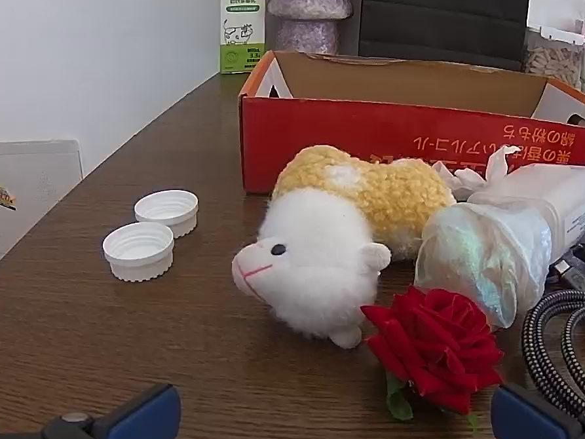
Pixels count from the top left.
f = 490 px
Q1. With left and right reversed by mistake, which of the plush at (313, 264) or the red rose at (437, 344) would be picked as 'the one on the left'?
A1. the red rose

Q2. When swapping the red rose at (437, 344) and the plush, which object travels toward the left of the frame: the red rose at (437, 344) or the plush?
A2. the red rose

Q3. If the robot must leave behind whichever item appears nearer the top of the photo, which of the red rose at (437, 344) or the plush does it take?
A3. the red rose

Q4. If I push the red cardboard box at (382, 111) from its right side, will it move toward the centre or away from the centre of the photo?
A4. toward the centre

